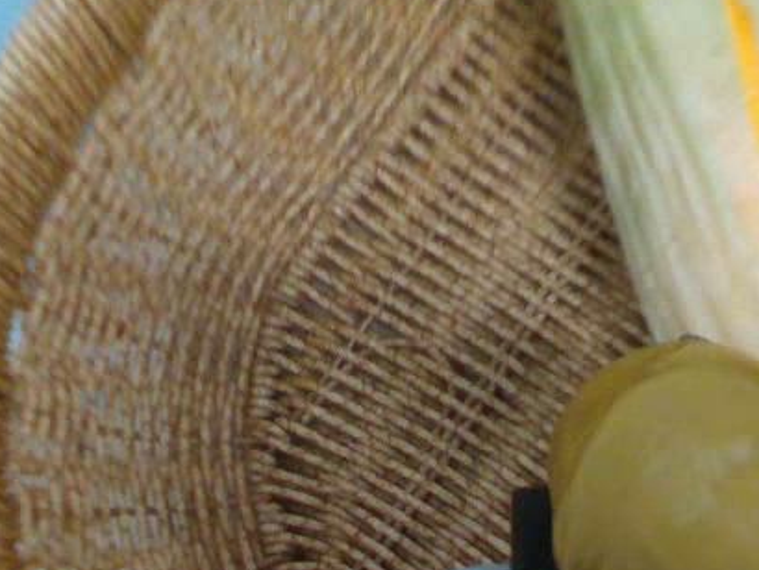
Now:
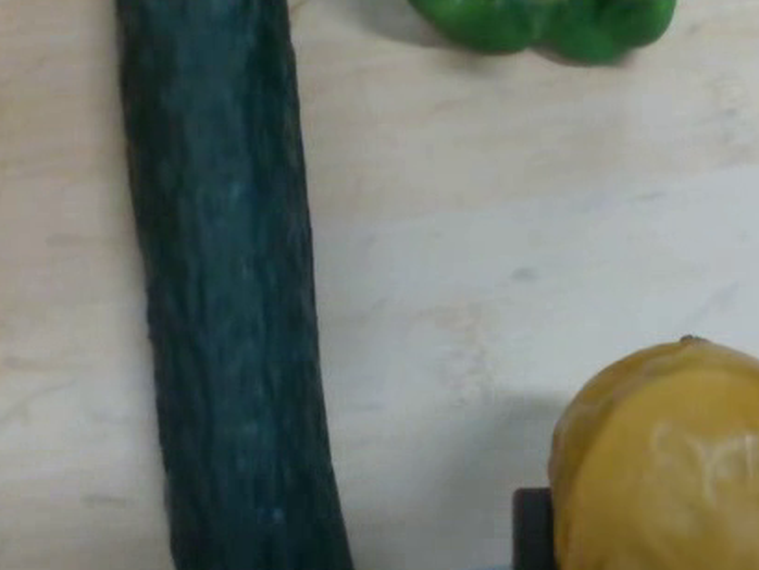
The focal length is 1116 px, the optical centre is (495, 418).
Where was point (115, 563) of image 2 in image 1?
out of view
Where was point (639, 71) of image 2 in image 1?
out of view
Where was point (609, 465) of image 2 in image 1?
moved
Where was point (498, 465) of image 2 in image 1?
out of view
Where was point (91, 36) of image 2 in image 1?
out of view
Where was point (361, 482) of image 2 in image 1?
out of view
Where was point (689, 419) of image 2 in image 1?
moved
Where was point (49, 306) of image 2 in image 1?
out of view
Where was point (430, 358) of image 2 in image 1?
out of view
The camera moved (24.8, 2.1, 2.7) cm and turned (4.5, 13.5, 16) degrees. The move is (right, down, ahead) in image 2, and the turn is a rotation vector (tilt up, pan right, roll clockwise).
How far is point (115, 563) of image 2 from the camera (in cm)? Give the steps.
Match in image 1: out of view, so can't triangulate
Depth by eye ~ 23.9 cm
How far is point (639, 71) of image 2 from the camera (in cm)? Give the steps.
Match in image 1: out of view, so can't triangulate
Depth by eye ~ 27.7 cm
